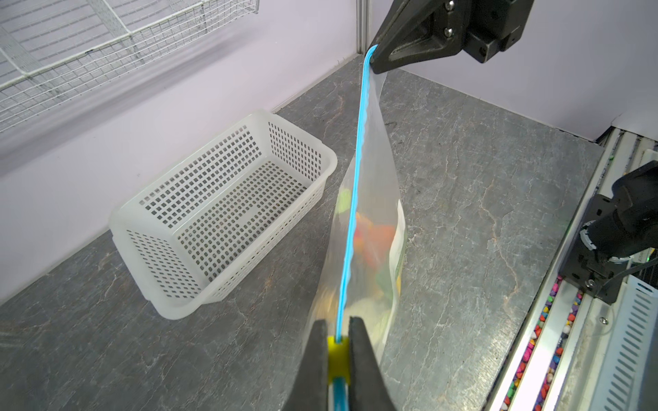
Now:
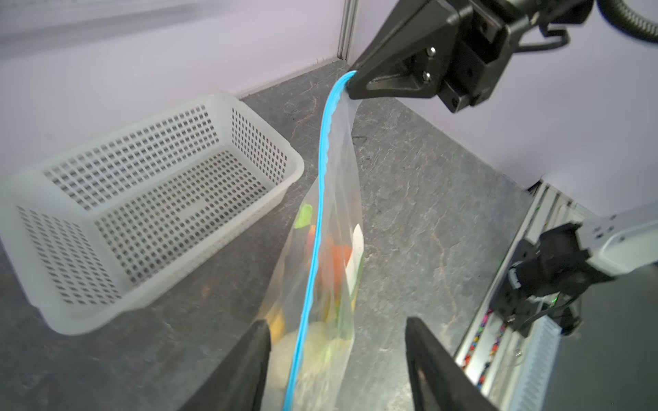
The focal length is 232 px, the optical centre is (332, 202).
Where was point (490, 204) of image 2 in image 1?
[547, 164]
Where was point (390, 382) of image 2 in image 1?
[452, 355]
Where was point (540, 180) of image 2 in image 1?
[611, 127]
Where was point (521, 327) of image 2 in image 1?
[600, 291]
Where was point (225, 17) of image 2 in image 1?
[252, 44]
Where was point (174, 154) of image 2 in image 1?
[227, 172]
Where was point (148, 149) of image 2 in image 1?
[207, 171]
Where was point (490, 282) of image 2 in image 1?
[557, 247]
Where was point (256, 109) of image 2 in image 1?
[289, 119]
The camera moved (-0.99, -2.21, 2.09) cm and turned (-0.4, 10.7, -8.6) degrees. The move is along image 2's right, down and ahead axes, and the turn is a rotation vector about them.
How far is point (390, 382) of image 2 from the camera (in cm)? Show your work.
Match in image 1: (452, 355)
Lens distortion: small, but non-square pixels can throw off triangulation
Estimated depth: about 34.1 cm
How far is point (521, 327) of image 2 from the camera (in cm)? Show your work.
Match in image 1: (600, 291)
Lens distortion: small, but non-square pixels can throw off triangulation
Estimated depth: about 40.3 cm
